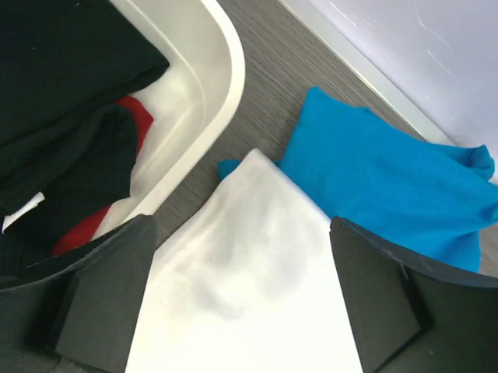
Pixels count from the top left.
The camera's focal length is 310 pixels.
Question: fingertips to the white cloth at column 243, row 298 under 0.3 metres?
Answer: yes

